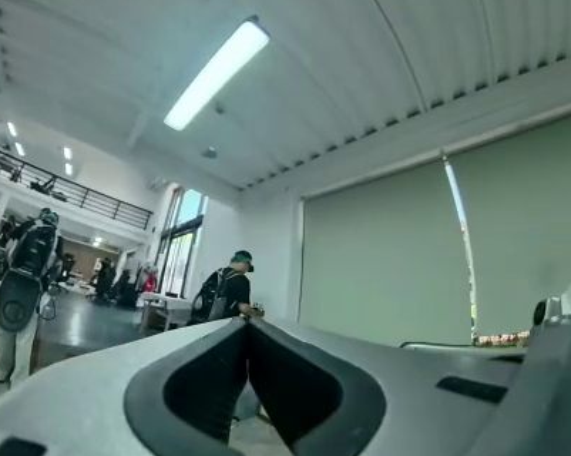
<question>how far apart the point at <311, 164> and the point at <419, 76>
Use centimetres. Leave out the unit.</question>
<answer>146.5</answer>
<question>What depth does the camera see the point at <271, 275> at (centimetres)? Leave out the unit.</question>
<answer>263.0</answer>
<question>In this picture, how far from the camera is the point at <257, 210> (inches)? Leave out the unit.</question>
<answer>123.3</answer>
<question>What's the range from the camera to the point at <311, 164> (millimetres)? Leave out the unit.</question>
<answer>2577</answer>
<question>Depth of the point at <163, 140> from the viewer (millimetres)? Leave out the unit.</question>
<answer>2199</answer>
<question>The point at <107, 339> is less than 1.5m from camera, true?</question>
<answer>no</answer>
